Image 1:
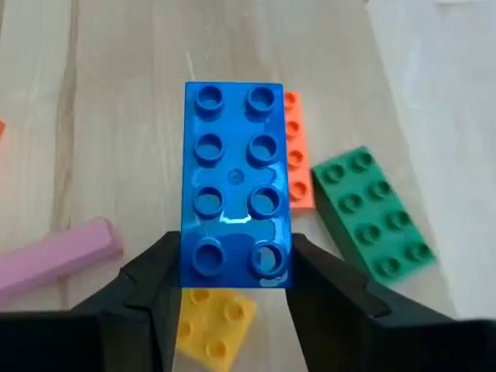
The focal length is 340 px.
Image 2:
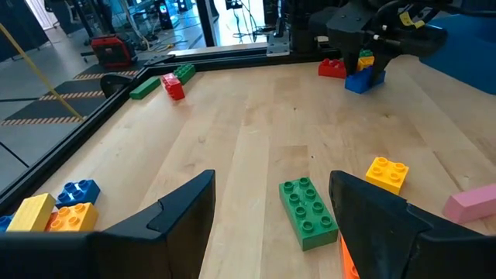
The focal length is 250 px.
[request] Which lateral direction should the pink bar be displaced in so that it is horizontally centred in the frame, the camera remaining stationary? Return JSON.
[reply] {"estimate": "left"}
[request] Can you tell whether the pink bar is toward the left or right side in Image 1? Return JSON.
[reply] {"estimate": "left"}
